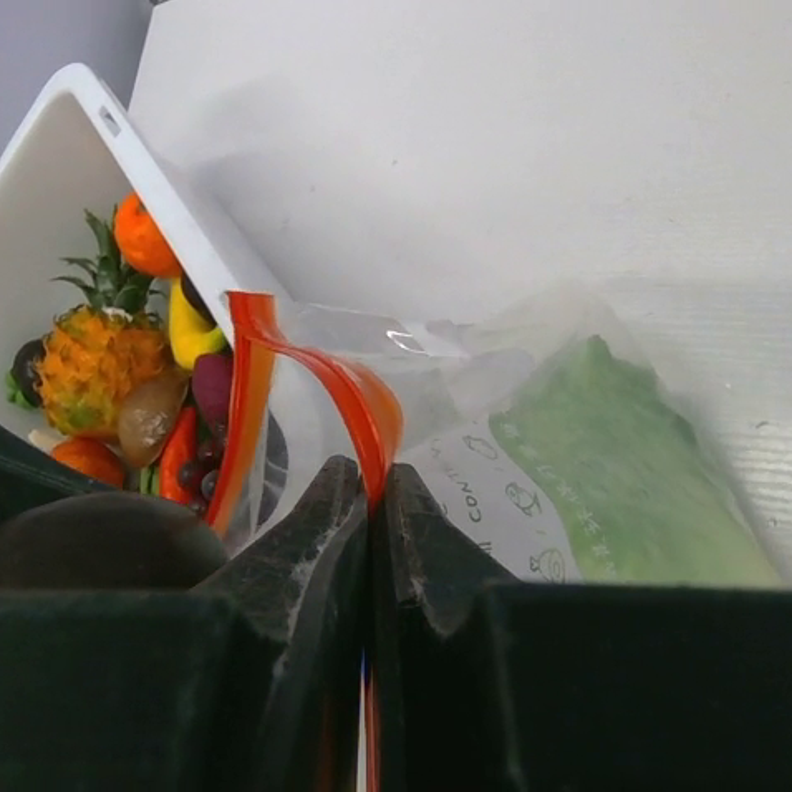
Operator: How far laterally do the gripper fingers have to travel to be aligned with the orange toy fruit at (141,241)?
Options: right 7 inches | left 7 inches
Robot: left 7 inches
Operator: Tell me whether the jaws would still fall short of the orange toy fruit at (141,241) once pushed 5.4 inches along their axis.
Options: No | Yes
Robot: Yes
